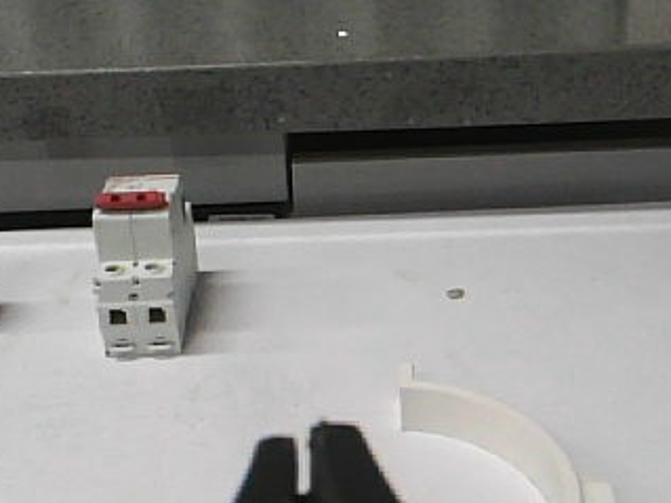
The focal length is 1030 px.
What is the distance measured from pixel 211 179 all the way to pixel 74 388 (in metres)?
0.170

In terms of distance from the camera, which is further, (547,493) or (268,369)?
(268,369)

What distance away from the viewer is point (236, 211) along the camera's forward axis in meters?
0.604

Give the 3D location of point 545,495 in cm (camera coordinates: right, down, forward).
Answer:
(7.7, 9.0, 38.7)

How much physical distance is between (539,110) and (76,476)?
0.302 metres

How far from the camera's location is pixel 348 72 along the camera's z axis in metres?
0.542

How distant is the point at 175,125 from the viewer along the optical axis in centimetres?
55.7

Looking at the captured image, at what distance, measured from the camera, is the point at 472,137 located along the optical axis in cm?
59.2

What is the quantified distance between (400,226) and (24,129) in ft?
0.704

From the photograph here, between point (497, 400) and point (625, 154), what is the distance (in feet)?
0.767

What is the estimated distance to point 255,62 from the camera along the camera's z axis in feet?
1.794

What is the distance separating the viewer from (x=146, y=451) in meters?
0.420

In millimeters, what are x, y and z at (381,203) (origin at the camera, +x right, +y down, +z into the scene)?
(27, -28, 601)

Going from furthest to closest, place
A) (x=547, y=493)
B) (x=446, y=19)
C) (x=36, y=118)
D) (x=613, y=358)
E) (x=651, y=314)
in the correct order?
(x=446, y=19) → (x=36, y=118) → (x=651, y=314) → (x=613, y=358) → (x=547, y=493)

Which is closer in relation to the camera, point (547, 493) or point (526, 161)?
point (547, 493)

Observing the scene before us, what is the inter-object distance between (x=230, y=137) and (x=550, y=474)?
0.909 ft

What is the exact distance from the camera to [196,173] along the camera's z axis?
588 millimetres

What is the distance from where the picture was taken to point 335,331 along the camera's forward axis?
19.39 inches

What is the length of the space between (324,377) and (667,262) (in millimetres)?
199

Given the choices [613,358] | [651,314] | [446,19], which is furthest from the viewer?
[446,19]

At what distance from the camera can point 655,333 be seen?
48.2 centimetres

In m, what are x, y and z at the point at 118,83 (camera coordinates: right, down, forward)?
(-0.115, -0.089, 0.545)

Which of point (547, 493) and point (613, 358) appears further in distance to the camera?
point (613, 358)
